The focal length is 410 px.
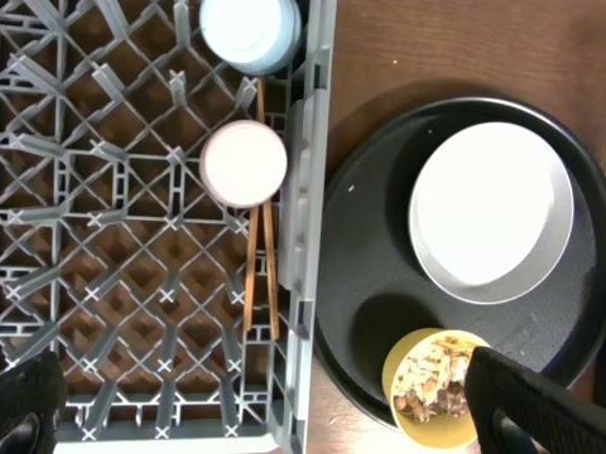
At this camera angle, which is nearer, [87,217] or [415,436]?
[87,217]

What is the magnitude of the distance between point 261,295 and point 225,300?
0.035 meters

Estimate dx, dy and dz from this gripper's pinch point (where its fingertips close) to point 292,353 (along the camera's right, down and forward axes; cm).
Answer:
(0.0, 6.8, 23.6)

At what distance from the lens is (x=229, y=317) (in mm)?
389

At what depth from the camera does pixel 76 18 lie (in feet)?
1.107

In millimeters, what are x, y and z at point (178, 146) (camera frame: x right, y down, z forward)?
(-111, -71, 356)

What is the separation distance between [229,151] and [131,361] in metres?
0.227

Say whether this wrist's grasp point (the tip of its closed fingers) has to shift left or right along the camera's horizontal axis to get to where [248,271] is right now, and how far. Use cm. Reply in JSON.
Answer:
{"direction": "left", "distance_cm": 4.2}

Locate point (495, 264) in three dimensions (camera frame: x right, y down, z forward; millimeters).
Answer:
(208, 41, 463)

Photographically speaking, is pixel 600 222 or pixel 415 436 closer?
pixel 415 436

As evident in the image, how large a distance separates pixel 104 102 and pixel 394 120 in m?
0.271

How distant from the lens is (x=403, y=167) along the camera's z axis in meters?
0.430

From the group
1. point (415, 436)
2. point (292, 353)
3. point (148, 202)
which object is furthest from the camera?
point (415, 436)

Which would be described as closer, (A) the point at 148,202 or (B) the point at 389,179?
(A) the point at 148,202

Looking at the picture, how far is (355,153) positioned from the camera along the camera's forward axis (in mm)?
400

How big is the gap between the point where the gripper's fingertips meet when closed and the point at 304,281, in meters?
0.219

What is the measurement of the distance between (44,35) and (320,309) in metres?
0.354

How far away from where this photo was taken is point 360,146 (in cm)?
40.1

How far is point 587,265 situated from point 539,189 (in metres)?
0.110

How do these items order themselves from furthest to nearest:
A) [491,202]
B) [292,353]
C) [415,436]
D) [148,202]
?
[491,202]
[415,436]
[148,202]
[292,353]

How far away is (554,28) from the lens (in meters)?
0.465

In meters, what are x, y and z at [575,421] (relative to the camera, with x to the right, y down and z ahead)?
(0.042, 0.030, 0.067)

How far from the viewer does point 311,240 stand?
31.1cm

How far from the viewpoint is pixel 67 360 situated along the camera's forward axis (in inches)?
13.95

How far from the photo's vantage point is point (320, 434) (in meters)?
0.435

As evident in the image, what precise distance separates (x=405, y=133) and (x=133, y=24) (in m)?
0.277

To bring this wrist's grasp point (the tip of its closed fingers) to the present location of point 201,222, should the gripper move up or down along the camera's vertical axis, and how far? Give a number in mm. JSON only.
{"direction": "up", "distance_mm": 38}
